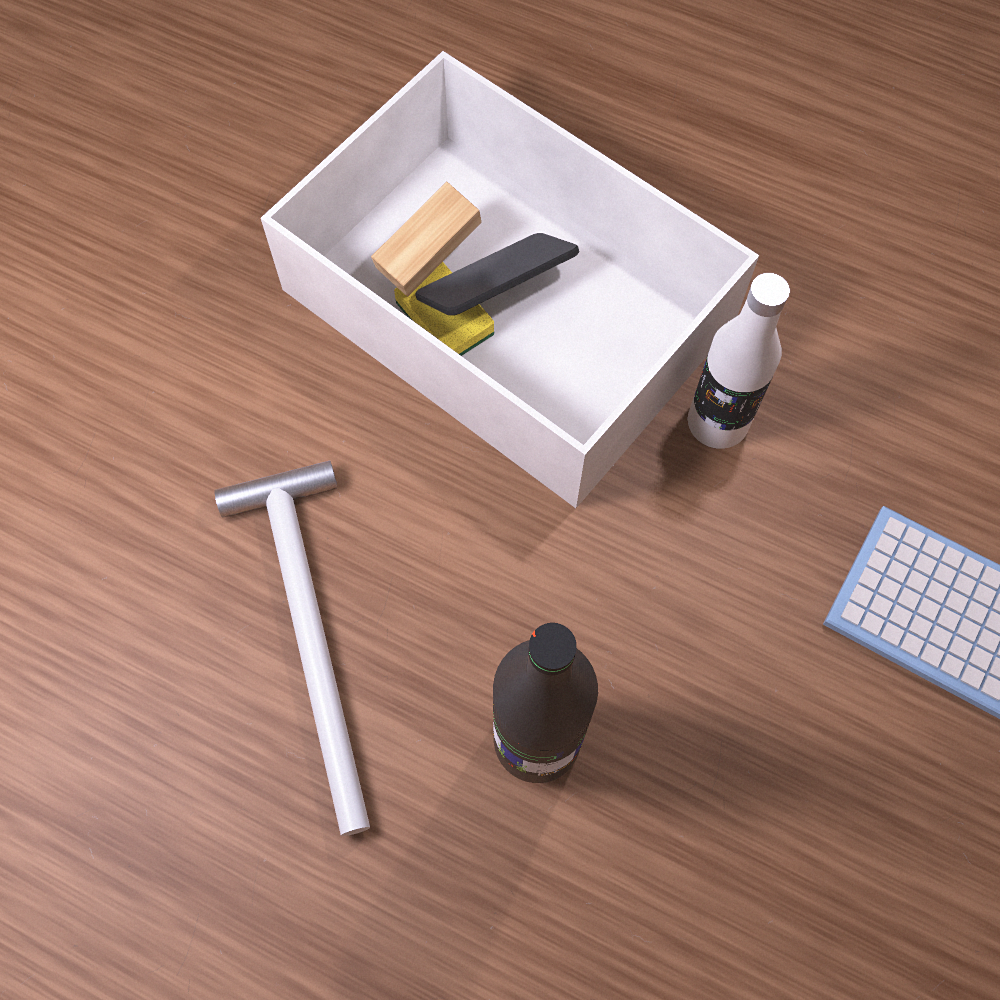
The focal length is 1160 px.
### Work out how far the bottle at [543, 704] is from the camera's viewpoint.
approx. 78.9 cm

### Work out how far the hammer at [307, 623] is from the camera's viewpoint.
approx. 101.8 cm

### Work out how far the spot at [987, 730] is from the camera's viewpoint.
approx. 100.9 cm

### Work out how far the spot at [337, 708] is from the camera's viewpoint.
approx. 99.3 cm

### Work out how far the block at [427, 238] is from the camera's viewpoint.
approx. 112.2 cm

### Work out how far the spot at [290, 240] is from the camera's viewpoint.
approx. 106.2 cm

